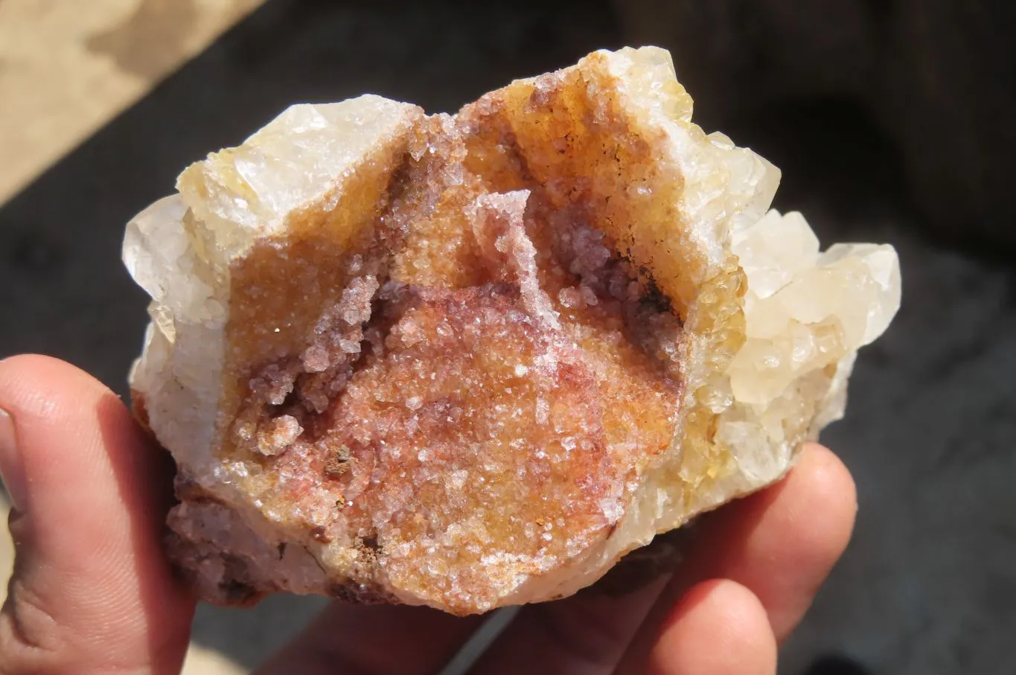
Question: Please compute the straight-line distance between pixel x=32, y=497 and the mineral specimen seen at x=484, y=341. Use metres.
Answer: 0.068

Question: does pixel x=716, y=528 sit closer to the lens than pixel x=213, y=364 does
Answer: no

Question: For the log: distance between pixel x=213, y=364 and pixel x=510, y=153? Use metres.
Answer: 0.047

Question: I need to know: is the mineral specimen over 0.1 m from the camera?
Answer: yes

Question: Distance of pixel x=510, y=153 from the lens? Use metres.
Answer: 0.185

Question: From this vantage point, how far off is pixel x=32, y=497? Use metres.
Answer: 0.195

